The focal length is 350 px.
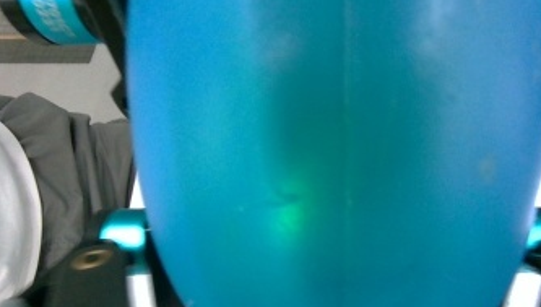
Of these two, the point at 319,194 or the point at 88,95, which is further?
the point at 88,95

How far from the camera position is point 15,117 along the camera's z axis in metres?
0.372

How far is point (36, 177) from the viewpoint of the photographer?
0.341 meters

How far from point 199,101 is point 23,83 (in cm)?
164.0

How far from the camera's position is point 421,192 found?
50 millimetres

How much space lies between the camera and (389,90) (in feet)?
0.151

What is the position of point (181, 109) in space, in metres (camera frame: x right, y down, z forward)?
(-0.013, -0.006, 0.052)

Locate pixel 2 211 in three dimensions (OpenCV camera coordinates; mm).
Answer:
(-227, 50, 298)

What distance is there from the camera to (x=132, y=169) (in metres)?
0.386

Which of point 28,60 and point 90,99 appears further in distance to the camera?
point 28,60

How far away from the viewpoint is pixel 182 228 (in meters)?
0.061

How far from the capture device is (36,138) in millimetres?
360

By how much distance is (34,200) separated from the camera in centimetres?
32.5

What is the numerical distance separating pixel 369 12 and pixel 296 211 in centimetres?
2.8

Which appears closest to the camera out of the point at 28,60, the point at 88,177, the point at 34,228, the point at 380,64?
the point at 380,64

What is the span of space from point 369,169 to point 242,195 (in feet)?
0.062

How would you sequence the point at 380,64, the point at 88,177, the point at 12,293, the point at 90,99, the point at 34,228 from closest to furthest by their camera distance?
1. the point at 380,64
2. the point at 12,293
3. the point at 34,228
4. the point at 88,177
5. the point at 90,99

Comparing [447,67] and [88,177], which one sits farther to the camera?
[88,177]

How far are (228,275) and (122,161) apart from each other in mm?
362

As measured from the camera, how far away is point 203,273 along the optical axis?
0.204ft

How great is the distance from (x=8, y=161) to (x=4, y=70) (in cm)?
139.8

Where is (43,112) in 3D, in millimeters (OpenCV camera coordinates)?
(-241, -43, 378)

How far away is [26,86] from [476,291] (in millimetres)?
1643
